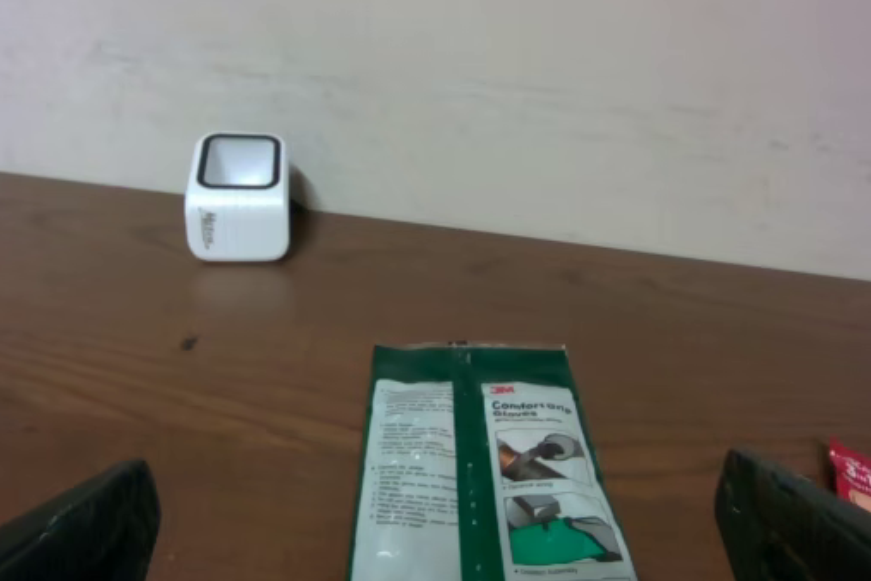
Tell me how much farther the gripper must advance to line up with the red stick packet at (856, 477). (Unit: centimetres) 18.8
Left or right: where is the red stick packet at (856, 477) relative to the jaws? right
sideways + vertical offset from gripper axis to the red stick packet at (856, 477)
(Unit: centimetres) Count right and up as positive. [25.7, -16.3]
